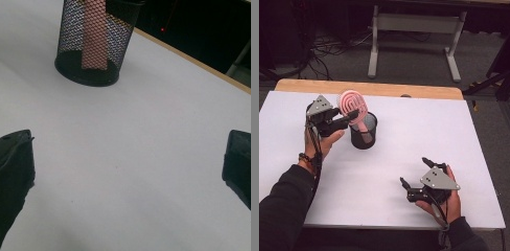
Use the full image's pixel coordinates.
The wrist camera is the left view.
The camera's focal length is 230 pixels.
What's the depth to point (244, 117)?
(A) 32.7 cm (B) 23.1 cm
(A) 32.7 cm
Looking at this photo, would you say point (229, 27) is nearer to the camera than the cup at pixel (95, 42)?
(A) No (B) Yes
(A) No
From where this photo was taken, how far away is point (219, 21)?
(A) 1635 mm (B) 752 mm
(A) 1635 mm
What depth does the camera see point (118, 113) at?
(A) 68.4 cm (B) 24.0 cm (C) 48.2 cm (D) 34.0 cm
(B) 24.0 cm
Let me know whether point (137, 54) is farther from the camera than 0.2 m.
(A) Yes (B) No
(A) Yes
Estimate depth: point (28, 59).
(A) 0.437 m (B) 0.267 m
(B) 0.267 m
